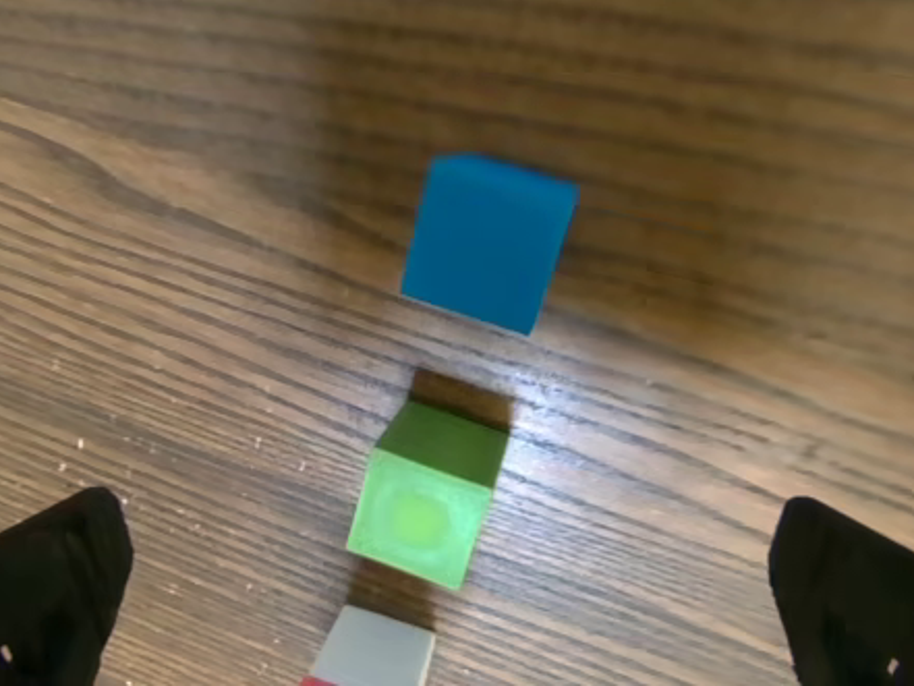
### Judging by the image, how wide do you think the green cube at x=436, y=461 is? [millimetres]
About 25 mm.

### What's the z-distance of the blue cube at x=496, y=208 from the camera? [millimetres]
About 119 mm.

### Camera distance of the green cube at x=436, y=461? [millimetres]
About 140 mm.

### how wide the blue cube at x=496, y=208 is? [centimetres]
About 2.6 cm.

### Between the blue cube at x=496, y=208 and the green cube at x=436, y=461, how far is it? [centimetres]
About 5.4 cm.

